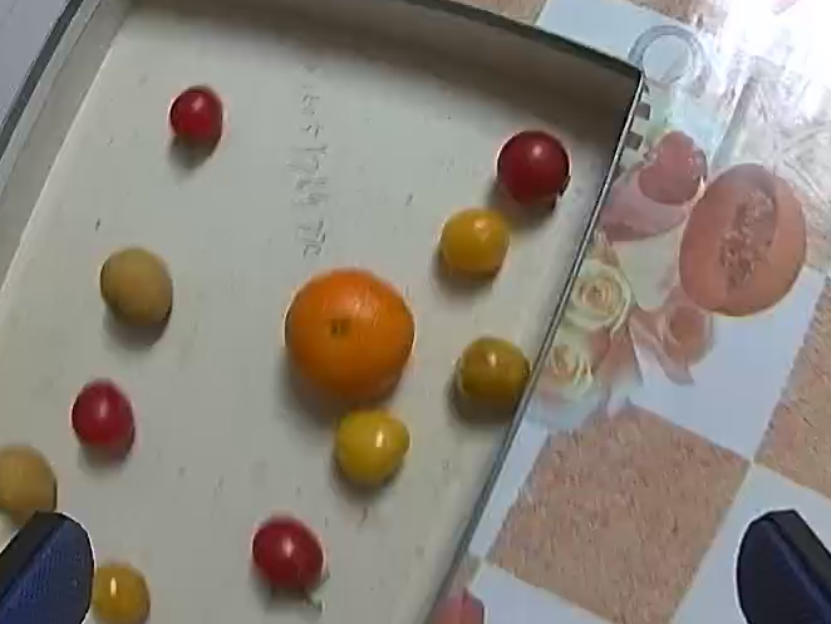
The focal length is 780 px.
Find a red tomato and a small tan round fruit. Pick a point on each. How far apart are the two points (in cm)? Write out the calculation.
Red tomato: pixel (101, 414), depth ~ 24.5 cm
Small tan round fruit: pixel (134, 284), depth ~ 24.4 cm
Difference in the image plane ~ 4.6 cm
Depth difference = 24.5 - 24.4 = 0.1 cm
Straight-line distance = sqrt(difference in the image plane**2 + depth difference**2) = sqrt(4.6**2 + 0.1**2) = 4.6 cm
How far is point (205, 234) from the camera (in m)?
0.266
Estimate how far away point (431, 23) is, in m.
0.246
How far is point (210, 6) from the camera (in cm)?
28.2
